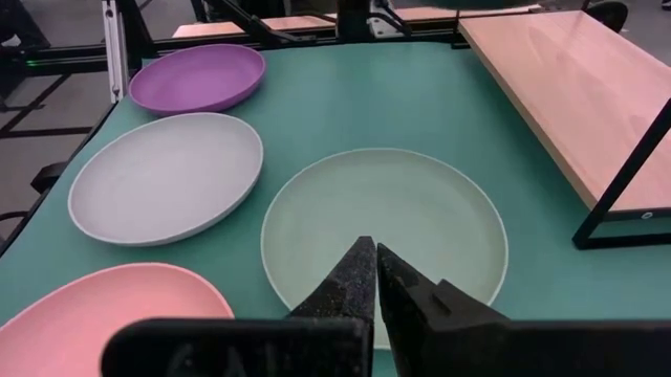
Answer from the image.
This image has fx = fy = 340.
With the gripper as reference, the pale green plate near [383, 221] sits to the right.
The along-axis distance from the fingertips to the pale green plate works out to one hundred eighty-five millimetres.
